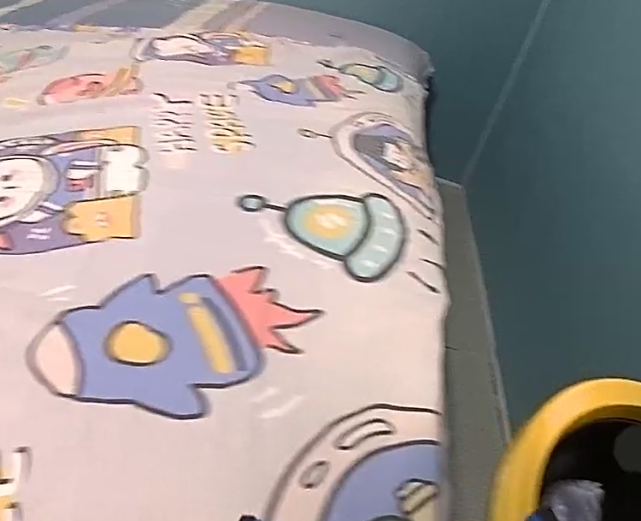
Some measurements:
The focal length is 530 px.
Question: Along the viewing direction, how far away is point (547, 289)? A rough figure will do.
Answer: ~39 inches.

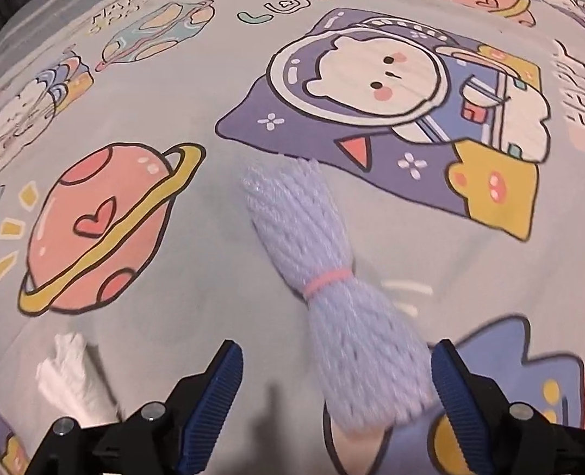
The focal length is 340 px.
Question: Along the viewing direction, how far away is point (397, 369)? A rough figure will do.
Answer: ~5 inches.

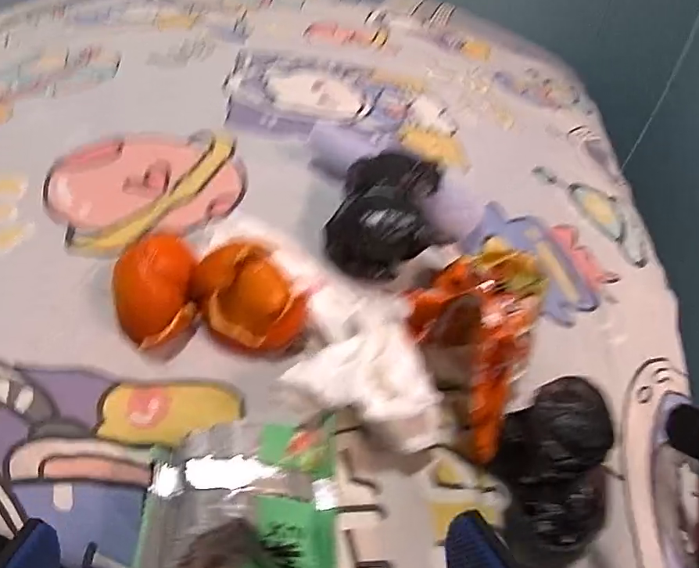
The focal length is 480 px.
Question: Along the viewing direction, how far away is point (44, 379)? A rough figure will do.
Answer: ~8 inches.

